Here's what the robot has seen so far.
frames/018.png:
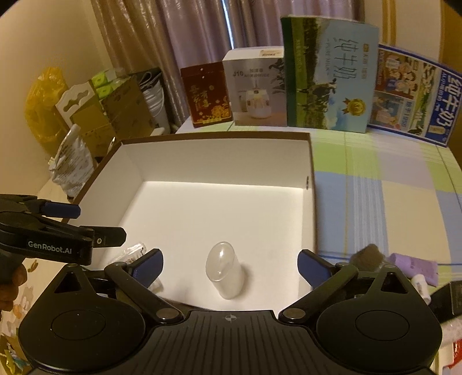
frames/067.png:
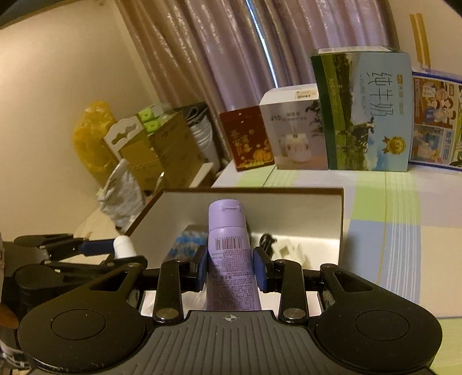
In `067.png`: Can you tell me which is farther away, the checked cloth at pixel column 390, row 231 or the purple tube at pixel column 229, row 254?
The checked cloth.
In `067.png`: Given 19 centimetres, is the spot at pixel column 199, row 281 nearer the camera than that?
Yes.
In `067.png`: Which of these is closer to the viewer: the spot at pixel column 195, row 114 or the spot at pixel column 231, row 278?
The spot at pixel column 231, row 278.
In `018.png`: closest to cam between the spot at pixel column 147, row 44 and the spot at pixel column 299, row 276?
The spot at pixel column 299, row 276.
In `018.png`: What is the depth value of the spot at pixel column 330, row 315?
5.3 centimetres.
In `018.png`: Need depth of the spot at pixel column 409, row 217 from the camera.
28.6 centimetres.
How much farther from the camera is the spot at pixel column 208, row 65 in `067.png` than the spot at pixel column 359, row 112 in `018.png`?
89.0 centimetres.
